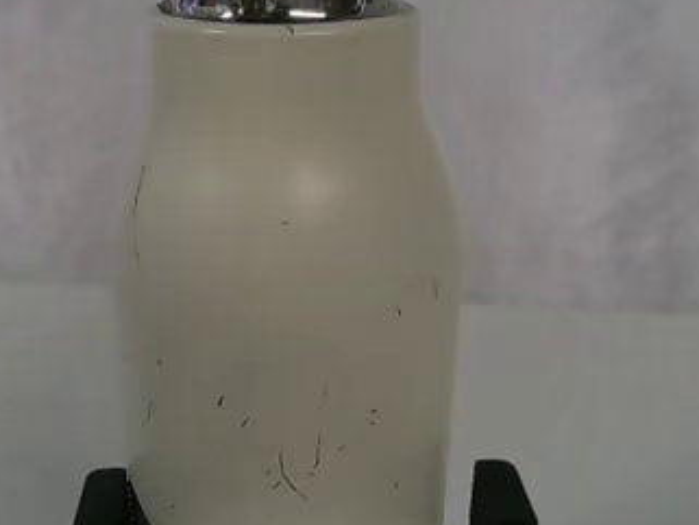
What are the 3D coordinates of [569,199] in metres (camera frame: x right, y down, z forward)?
(0.132, -0.039, 0.531)

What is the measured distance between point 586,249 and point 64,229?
342mm

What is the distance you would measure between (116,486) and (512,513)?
0.074 metres

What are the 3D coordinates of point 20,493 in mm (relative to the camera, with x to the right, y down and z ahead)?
(-133, 94, 342)

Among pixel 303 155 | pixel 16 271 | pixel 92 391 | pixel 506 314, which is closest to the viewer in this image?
pixel 303 155

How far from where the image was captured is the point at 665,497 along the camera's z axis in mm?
344

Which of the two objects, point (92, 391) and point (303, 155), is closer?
point (303, 155)

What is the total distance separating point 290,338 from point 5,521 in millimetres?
248

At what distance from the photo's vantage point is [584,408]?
0.401 m

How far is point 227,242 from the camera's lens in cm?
12.8

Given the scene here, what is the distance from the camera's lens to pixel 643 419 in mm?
392

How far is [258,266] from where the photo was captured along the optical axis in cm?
12.8

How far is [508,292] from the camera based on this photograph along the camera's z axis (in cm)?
56.0

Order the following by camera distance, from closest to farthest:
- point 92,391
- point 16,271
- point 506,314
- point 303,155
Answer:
point 303,155 < point 92,391 < point 506,314 < point 16,271

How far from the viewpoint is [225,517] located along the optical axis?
0.473 feet

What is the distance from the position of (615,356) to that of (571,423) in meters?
0.067

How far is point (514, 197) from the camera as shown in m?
0.533

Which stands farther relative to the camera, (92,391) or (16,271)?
(16,271)

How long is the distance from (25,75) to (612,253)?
38.8 centimetres

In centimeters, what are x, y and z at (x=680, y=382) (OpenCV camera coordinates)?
(15.4, 5.6, 42.0)

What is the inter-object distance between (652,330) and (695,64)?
0.152 meters

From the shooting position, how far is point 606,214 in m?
0.532
